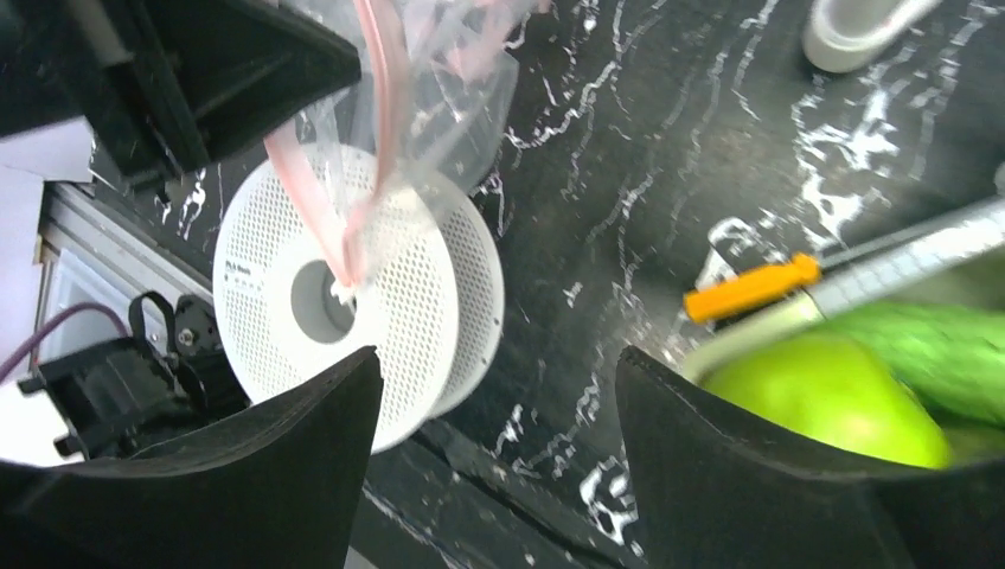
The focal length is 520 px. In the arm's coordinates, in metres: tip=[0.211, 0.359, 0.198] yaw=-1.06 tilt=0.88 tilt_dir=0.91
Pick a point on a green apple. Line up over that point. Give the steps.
Green apple: at (811, 382)
Going straight down, the gripper lands at: (623, 297)
Error right in the picture ≈ 0.088 m
Error up in the picture ≈ -0.015 m
Picture right, in the arm's axes = (cos(yaw), sin(yaw)) = (cos(-1.06), sin(-1.06)) = (0.489, -0.872)
Picture up, in the arm's axes = (-sin(yaw), cos(yaw)) = (0.872, 0.489)
Move = error right × picture right + error up × picture up = 0.088 × (0.489, -0.872) + (-0.015) × (0.872, 0.489) = (0.030, -0.084) m
Goal = tip + move = (0.211, 0.359) + (0.030, -0.084) = (0.241, 0.275) m
Distance to move = √(0.030² + (-0.084)²) = 0.089 m
Already lined up (within 0.02 m)? 0.089 ≥ 0.02, so no
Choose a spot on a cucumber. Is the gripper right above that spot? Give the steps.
Cucumber: at (936, 343)
Going straight down, the gripper lands at: (623, 297)
Error right in the picture ≈ 0.136 m
Error up in the picture ≈ -0.007 m
Picture right, in the arm's axes = (cos(yaw), sin(yaw)) = (cos(-1.06), sin(-1.06)) = (0.489, -0.872)
Picture up, in the arm's axes = (-sin(yaw), cos(yaw)) = (0.872, 0.489)
Move = error right × picture right + error up × picture up = 0.136 × (0.489, -0.872) + (-0.007) × (0.872, 0.489) = (0.060, -0.122) m
Goal = tip + move = (0.211, 0.359) + (0.060, -0.122) = (0.271, 0.237) m
Distance to move = √(0.060² + (-0.122)²) = 0.136 m
Lined up (within 0.02 m)? 0.136 ≥ 0.02, so no
